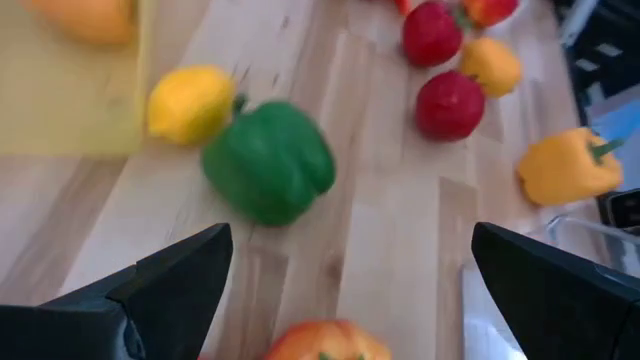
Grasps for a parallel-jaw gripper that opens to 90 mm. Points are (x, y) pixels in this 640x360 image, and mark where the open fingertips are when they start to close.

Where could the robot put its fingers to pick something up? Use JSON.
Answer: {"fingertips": [[410, 86], [480, 128]]}

